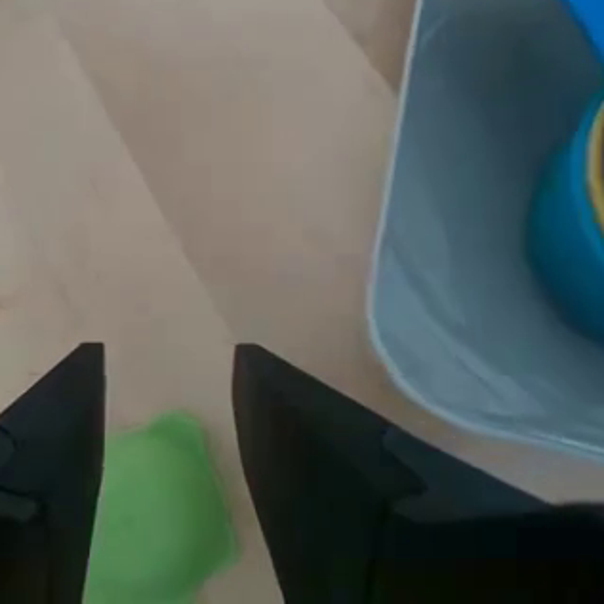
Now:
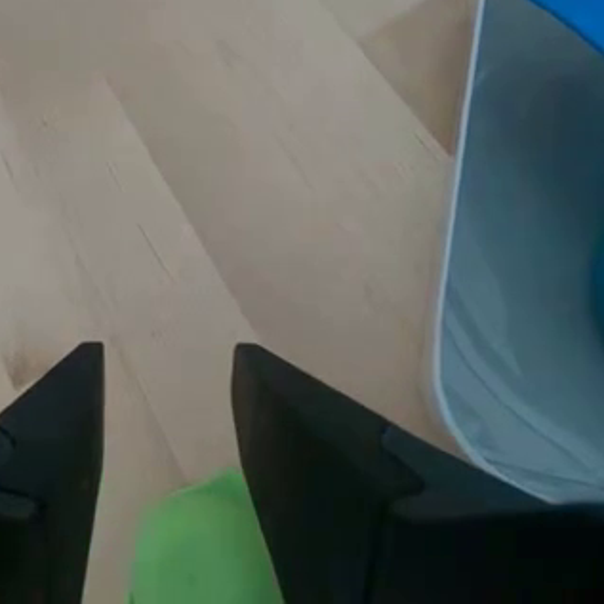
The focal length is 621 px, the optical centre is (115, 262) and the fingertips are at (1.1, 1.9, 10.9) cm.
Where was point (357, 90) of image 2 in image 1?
[307, 28]
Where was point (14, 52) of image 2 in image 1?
out of view
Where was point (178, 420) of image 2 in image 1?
[121, 364]
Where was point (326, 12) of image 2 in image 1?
out of view
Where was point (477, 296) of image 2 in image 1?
[418, 238]
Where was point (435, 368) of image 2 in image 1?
[370, 310]
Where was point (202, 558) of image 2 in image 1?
[142, 499]
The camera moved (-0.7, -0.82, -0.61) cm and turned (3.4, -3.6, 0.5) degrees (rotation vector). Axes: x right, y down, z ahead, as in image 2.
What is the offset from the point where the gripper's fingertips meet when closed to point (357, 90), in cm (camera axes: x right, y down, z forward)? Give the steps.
Same point in image 1: (307, 28)
Lens distortion: small
With the camera's turn undone = (307, 28) rotated by (-3.4, 3.6, -0.5) degrees = (344, 63)
Shift in y = 63 - 90 = -27 px
Pixels from centre = 63 - 262 = -199 px
Depth = (focal length * move down - pixels from centre * move ahead) / shift = (621 * (-0.82) - (-199) * (-0.61)) / (-27) = (-509.22 - 121.39) / (-27) = -630.61 / (-27) = 23.4 cm
Right of the camera = (x - centre x) * depth / focal length = (357 - 115) * 23.4 / 621 = 9.1 cm
Down from the camera = (y - centre y) * depth / focal length = (90 - 262) * 23.4 / 621 = -6.5 cm
Offset = (right, down, depth) - fingertips = (9.1, -6.5, 23.4) - (1.1, 1.9, 10.9) = (8.0, -8.4, 12.5) cm
Would the fingertips close on that exact spot? no
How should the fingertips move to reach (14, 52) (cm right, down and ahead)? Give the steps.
Same point in image 1: out of view, so can't triangulate
Depth: about 30.1 cm
Right of the camera = (x - centre x) * depth / focal length = (14 - 115) * 30.1 / 621 = -4.9 cm
Down from the camera = (y - centre y) * depth / focal length = (52 - 262) * 30.1 / 621 = -10.2 cm
Offset = (right, down, depth) - fingertips = (-4.9, -10.2, 30.1) - (1.1, 1.9, 10.9) = (-6.0, -12.1, 19.2) cm
Would the fingertips close on that exact spot? no
